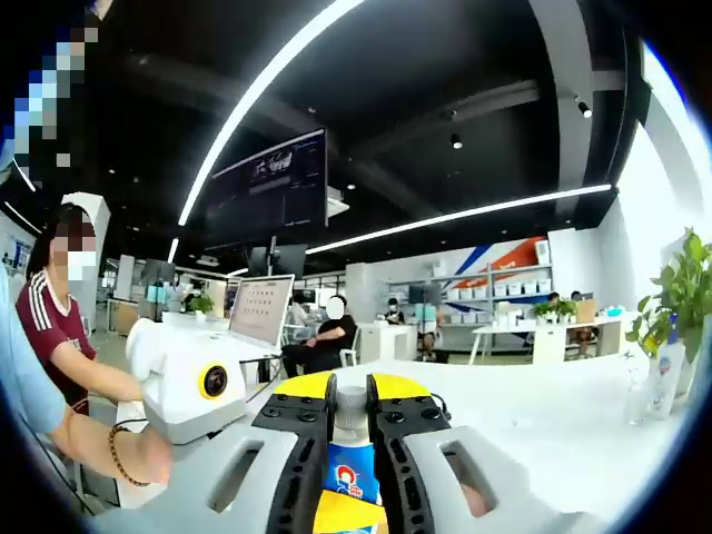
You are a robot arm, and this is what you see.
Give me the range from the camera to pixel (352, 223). 15 feet
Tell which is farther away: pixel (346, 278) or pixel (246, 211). pixel (346, 278)
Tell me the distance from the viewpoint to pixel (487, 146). 8 feet
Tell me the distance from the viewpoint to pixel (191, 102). 5 feet
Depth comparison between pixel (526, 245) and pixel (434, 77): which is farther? pixel (526, 245)
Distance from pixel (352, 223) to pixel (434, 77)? 11 feet
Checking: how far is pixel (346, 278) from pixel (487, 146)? 15 feet
